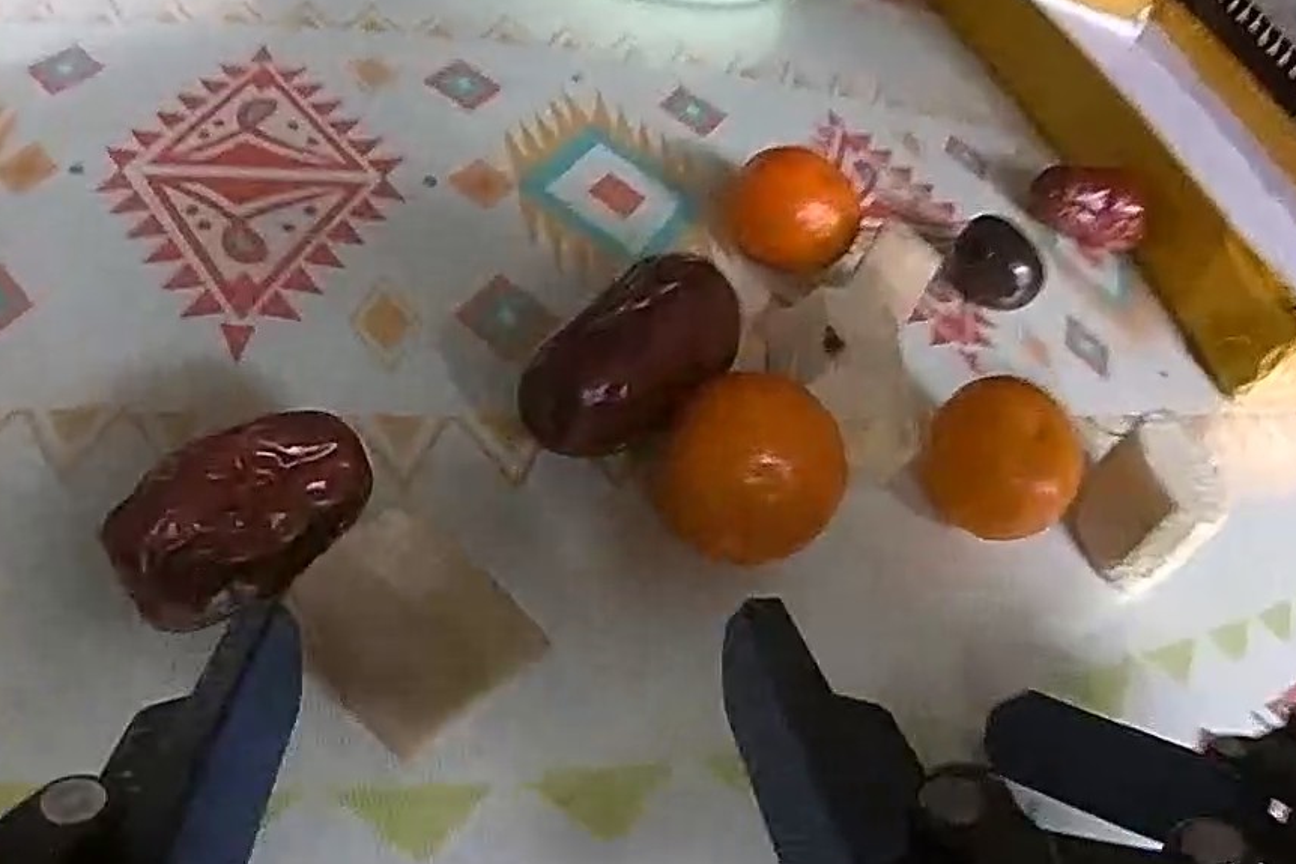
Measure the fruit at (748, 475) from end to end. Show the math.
Physical size: about 3.3 cm
Opposite edges: (699, 551), (805, 391)
Apparent size = sqrt((805 - 699)^2 + (551 - 391)^2) = 192 px
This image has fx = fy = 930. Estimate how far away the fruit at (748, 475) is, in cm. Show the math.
Depth = focal length * physical size / apparent size = 930 * 3.3 / 192 = 16.0 cm
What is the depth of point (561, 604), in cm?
15.6
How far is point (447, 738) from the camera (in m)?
0.14
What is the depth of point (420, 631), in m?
0.12
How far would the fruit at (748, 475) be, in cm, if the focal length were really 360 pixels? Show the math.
Depth = focal length * physical size / apparent size = 360 * 3.3 / 192 = 6.2 cm
